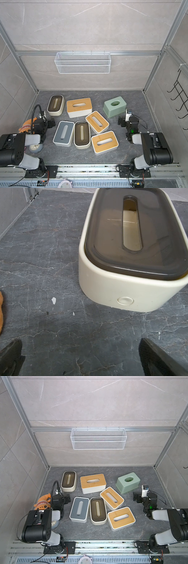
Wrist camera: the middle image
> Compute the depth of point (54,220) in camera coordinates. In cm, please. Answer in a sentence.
I'd say 26.8 centimeters.
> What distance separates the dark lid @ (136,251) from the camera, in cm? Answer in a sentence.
It's about 13.3 centimeters away.
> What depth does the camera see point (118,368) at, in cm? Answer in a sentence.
I'd say 13.3 centimeters.
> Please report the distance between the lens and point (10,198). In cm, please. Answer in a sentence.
I'd estimate 31.2 centimeters.
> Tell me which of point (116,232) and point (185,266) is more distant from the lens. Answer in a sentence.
My answer is point (116,232).
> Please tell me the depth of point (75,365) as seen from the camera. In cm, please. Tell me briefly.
Roughly 13.0 centimeters.
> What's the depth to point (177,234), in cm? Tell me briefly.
About 14.9 centimeters.
